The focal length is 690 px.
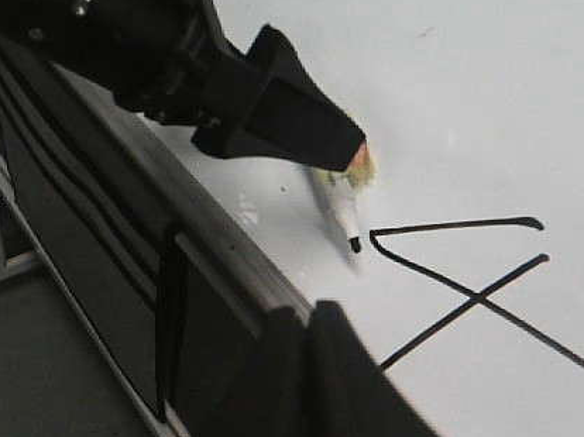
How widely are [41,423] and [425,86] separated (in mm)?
1100

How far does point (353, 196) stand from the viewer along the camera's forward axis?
36.3 cm

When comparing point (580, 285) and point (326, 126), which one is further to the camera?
point (580, 285)

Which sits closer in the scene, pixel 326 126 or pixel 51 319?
pixel 326 126

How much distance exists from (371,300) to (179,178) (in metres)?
0.148

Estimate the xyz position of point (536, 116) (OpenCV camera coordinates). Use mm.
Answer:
(118, -49, 329)

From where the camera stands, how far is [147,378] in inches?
29.05

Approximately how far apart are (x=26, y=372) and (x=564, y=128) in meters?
1.203

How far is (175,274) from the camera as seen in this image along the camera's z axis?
1.952 ft

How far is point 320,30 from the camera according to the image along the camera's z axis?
40.4 centimetres

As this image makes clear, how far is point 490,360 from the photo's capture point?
309mm

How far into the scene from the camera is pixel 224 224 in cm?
39.6

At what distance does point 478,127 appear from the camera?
0.342 meters

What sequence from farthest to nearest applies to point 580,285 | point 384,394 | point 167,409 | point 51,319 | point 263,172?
1. point 51,319
2. point 167,409
3. point 263,172
4. point 580,285
5. point 384,394

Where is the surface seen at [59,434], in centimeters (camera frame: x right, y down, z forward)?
(-39.7, 36.9, 123.3)

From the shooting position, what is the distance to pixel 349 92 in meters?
0.383

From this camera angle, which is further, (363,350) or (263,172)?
(263,172)

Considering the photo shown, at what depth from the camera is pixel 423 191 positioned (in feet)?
1.137

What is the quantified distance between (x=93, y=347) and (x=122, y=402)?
5.19 inches

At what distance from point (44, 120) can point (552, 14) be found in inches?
20.77

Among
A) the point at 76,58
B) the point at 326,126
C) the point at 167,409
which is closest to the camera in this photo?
the point at 76,58

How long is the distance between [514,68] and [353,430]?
30.2 centimetres

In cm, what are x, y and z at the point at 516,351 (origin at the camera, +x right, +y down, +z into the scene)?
(9.8, 5.8, 30.5)
